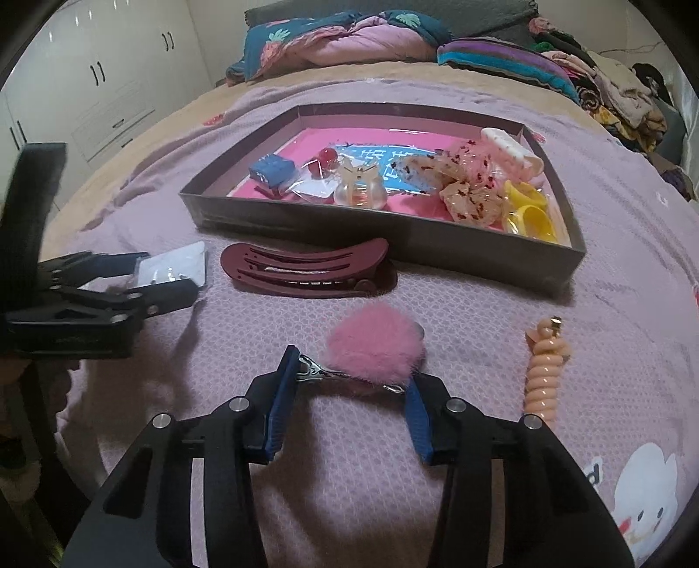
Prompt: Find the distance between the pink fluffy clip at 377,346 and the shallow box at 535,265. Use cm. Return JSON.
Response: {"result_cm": 10.2}

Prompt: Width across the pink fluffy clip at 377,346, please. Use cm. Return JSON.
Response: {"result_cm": 3.8}

